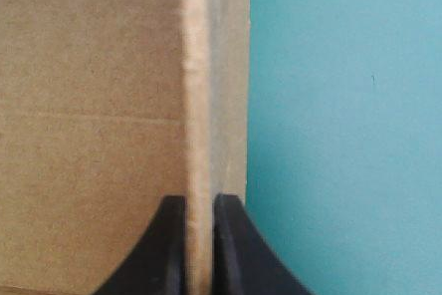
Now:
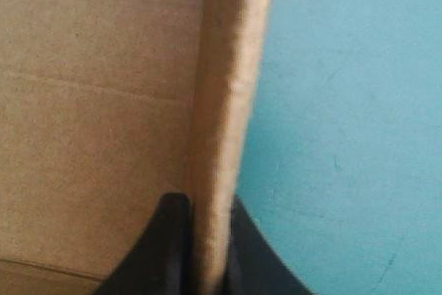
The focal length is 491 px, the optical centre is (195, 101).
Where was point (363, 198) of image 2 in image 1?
hidden
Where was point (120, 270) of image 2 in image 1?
on the gripper
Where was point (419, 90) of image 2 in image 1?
[298, 188]
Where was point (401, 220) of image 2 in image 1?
hidden
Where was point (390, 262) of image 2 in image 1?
out of view
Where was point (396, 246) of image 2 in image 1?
out of view
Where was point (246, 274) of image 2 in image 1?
on the gripper
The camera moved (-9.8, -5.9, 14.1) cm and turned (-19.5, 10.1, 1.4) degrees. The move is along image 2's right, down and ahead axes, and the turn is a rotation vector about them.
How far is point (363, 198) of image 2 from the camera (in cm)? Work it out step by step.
Match in image 1: hidden, so can't triangulate
Estimated depth ≈ 24.3 cm
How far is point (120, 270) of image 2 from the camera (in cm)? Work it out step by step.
Match in image 1: it moves with the camera, so can't triangulate
Estimated depth ≈ 8.4 cm
